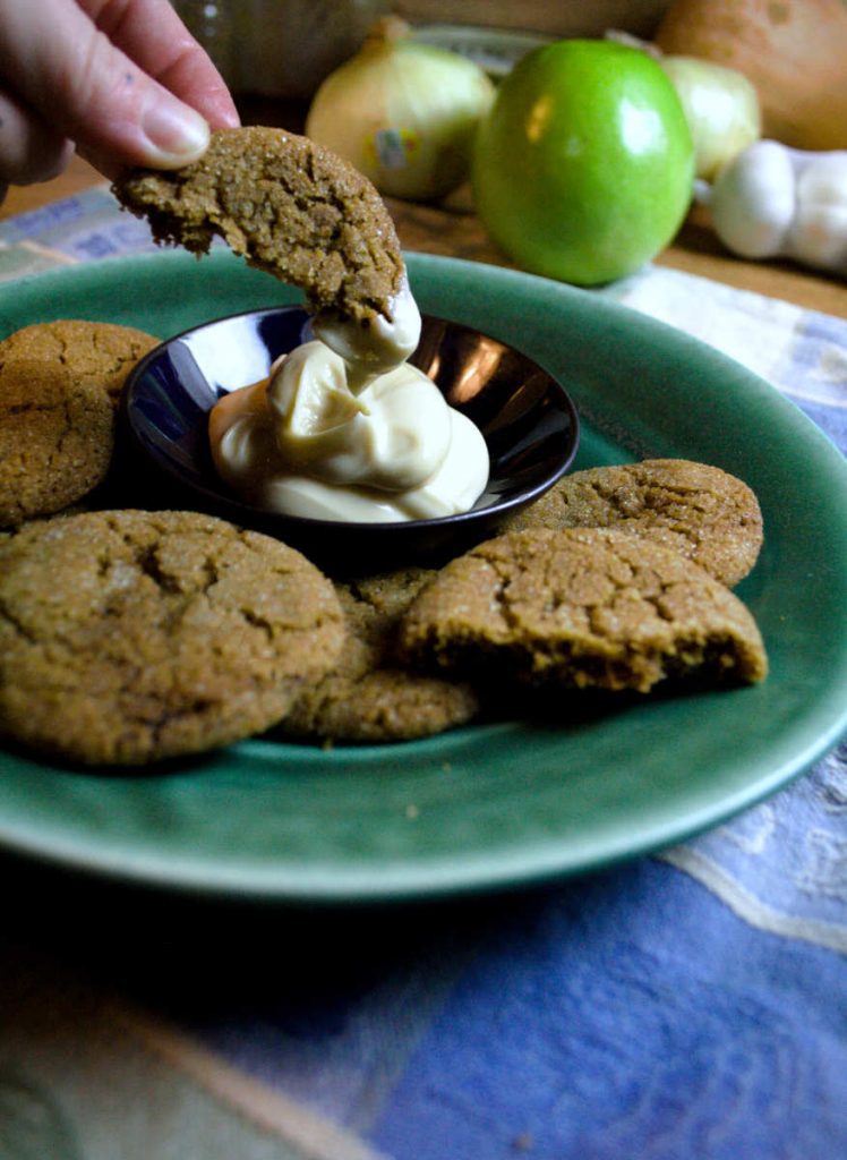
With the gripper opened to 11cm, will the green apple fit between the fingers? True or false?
true
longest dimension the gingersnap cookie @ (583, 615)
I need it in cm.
I'd guess 6.5cm.
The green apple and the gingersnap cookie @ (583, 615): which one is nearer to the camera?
Going with the gingersnap cookie.
